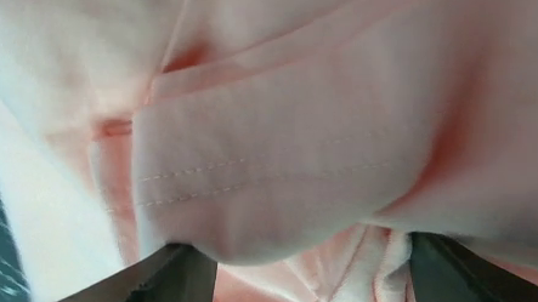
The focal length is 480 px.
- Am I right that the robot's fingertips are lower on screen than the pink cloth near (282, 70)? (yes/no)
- yes
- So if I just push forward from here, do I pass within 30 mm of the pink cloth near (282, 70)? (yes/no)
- no
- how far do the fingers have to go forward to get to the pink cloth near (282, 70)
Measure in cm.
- 1.1 cm
